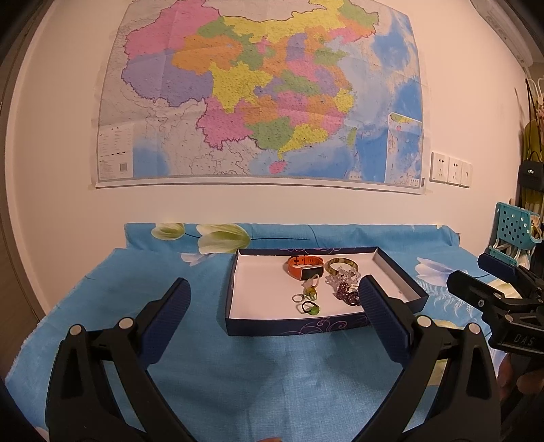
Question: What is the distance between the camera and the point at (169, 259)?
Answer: 38.0 centimetres

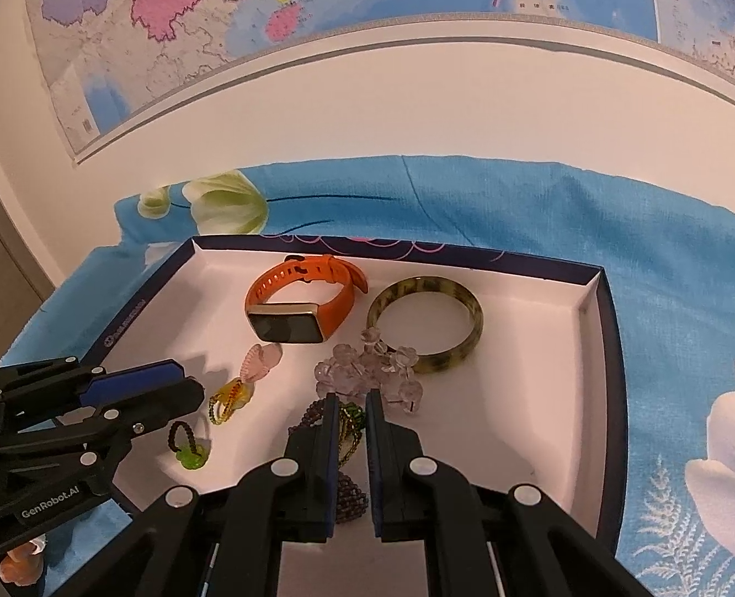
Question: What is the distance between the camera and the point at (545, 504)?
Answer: 6.0 centimetres

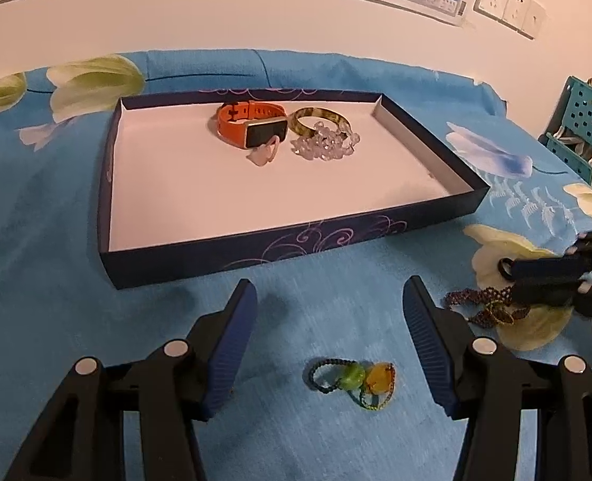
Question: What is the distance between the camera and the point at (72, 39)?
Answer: 25.0 centimetres

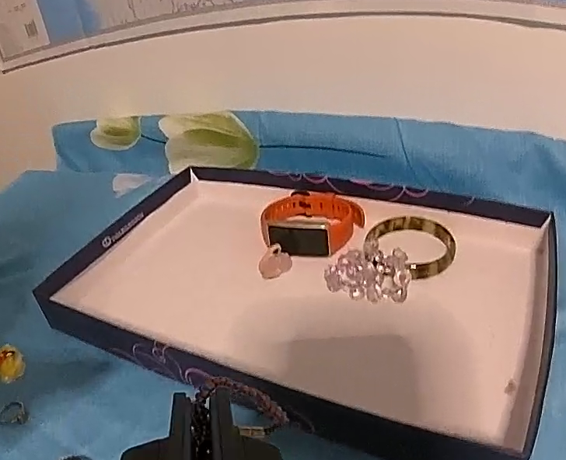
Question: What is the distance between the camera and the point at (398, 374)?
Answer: 22.8 centimetres

